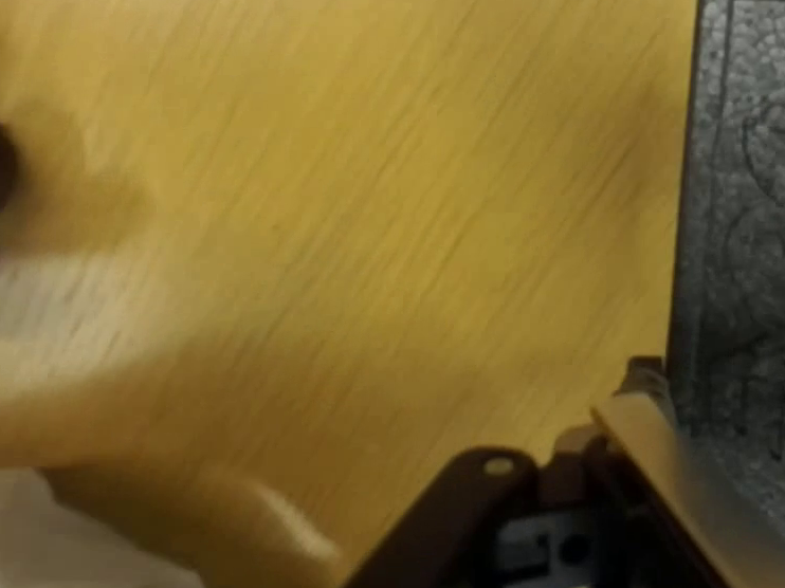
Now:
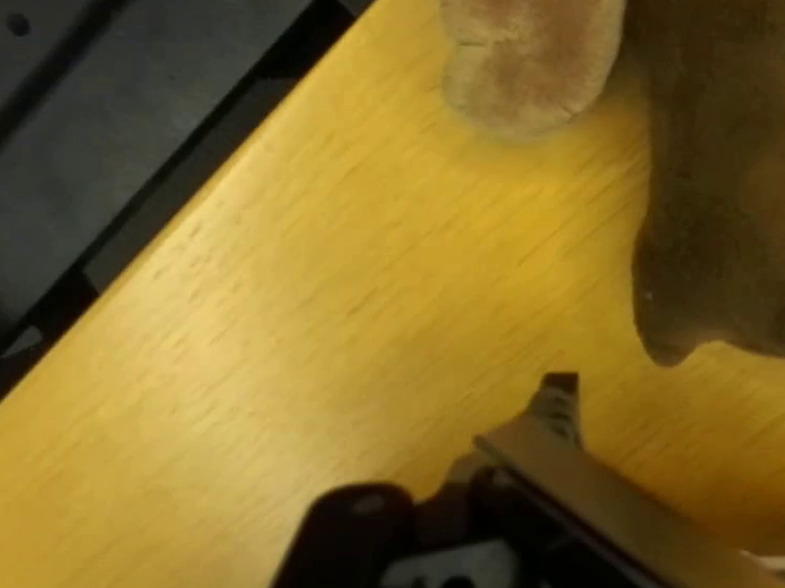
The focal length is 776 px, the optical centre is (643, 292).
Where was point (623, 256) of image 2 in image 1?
out of view
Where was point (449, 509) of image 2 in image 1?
on the gripper
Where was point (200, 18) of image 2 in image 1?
out of view
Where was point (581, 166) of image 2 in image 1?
out of view
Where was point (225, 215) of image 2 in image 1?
out of view
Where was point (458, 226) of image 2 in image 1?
out of view
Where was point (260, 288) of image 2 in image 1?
out of view
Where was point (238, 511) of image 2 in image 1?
out of view
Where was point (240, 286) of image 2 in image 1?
out of view
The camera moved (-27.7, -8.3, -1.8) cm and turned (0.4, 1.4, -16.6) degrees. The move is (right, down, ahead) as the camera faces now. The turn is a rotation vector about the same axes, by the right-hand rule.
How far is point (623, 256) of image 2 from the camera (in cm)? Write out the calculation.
Same point in image 1: out of view, so can't triangulate
Depth by eye ≈ 22.9 cm
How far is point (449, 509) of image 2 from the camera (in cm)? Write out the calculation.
Same point in image 1: it moves with the camera, so can't triangulate
Depth by eye ≈ 11.3 cm
